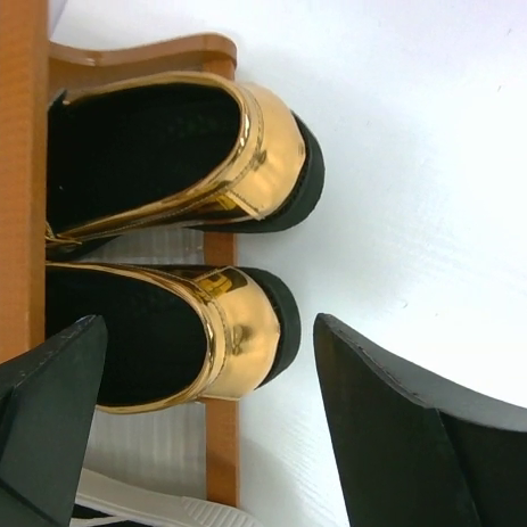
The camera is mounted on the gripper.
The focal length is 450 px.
**Question:** If this photo were mirrored by mistake, on which side of the loafer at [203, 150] would the sneaker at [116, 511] appear, left or right?
**Answer:** right

**Question:** Turn this photo 90° to the right: does the sneaker end up below or above the loafer?
**Answer:** above

